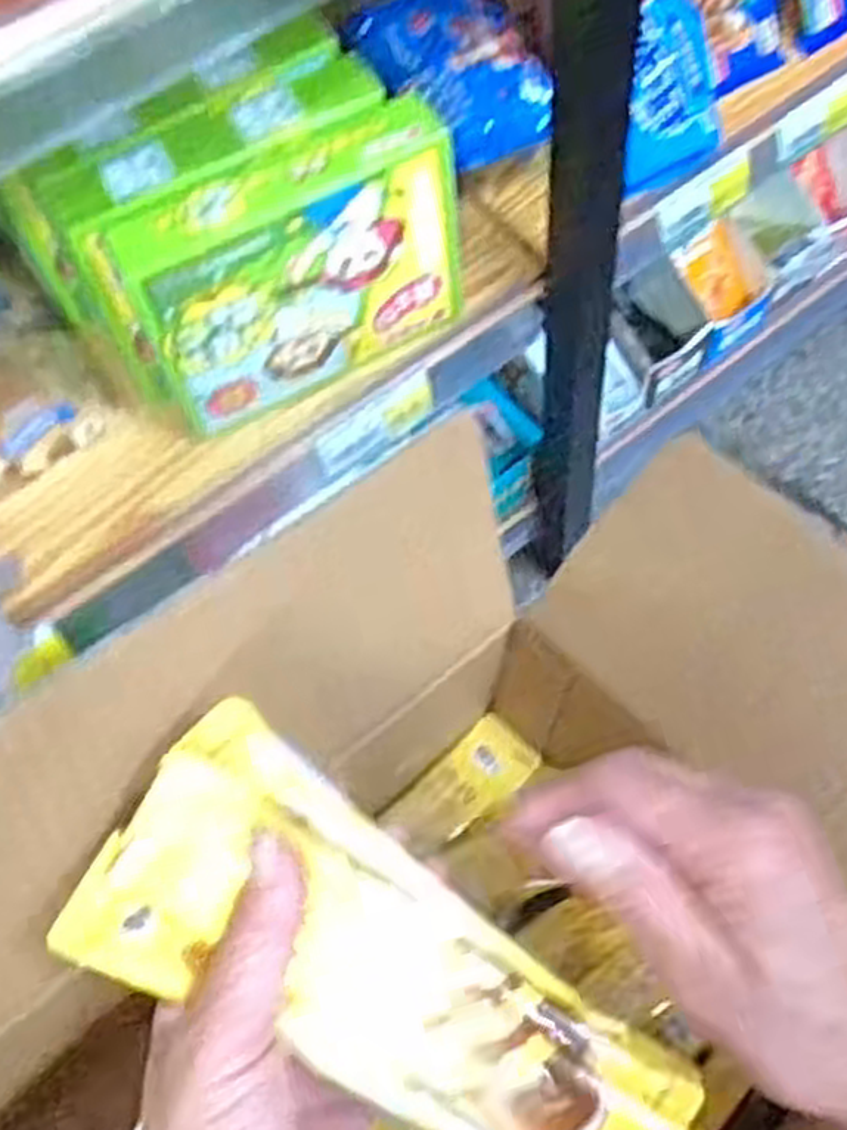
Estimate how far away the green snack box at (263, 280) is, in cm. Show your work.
Endpoints: (95, 340), (456, 189)
Real span ≈ 20.9 cm
Span in pixels = sqrt((456 - 95)^2 + (340 - 189)^2) = 391 px
Focal length ≈ 1130 px
Depth = focal length * real span / span in pixels = 1130 * 20.9 / 391 = 60.4 cm
